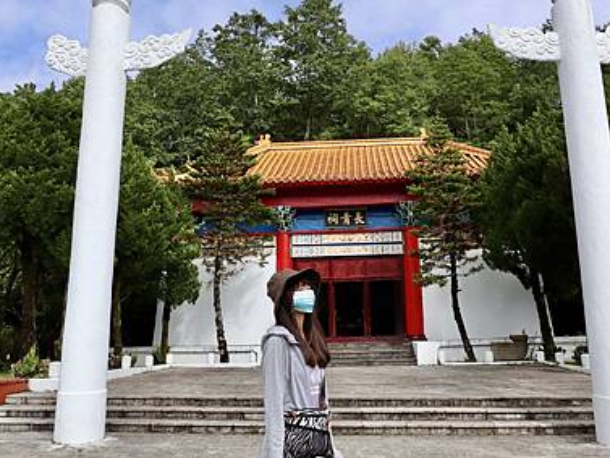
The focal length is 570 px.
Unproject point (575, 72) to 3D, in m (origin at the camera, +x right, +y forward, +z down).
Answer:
(2.74, 5.60, -1.59)

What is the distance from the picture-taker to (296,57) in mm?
29083

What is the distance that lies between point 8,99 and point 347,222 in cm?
831

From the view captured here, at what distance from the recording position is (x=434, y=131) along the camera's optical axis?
42.9ft

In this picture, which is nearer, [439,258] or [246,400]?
[246,400]

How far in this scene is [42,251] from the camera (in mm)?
10538

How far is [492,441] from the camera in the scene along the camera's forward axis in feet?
19.1

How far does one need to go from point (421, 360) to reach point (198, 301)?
5993mm

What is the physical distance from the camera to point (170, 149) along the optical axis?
2597cm

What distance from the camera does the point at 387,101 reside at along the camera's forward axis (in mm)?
25658

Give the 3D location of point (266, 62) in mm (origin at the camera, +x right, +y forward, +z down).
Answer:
(-1980, 28724, -8568)

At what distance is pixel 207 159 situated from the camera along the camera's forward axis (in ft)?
44.4

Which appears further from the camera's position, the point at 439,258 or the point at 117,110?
the point at 439,258

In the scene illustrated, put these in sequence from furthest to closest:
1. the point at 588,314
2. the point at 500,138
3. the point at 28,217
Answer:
the point at 500,138 > the point at 28,217 > the point at 588,314

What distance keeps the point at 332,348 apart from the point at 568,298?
586cm

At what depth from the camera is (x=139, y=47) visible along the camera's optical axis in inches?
244

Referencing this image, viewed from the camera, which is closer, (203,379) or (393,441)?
(393,441)

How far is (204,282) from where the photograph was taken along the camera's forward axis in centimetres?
1517

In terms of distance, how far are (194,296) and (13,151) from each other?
554 cm

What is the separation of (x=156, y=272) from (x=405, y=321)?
255 inches

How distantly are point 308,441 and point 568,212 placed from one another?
8.43 meters

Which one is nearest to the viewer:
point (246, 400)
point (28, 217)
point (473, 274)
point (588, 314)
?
point (588, 314)

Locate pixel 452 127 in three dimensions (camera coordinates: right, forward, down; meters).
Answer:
(7.55, 28.62, -5.23)
